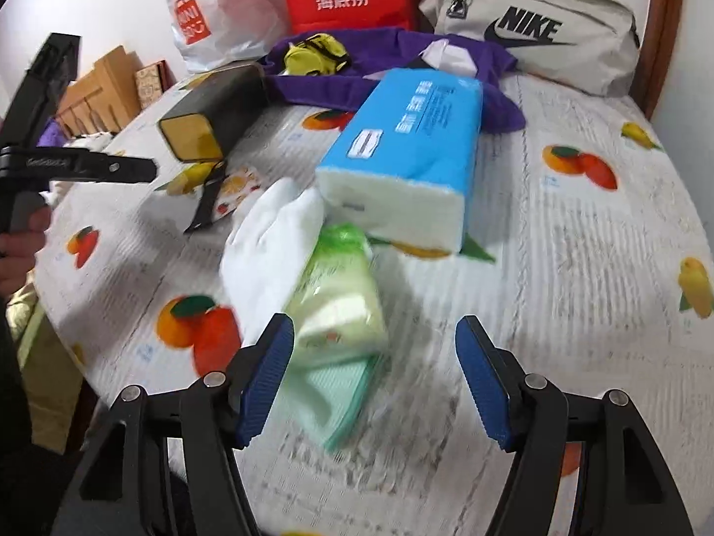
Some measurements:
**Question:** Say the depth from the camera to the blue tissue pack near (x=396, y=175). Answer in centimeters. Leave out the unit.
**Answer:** 16

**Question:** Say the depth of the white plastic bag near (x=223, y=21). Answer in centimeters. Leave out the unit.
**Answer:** 39

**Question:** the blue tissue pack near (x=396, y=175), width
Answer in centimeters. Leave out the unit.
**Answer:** 9

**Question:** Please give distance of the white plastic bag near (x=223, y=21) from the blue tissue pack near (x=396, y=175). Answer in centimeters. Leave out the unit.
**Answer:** 51

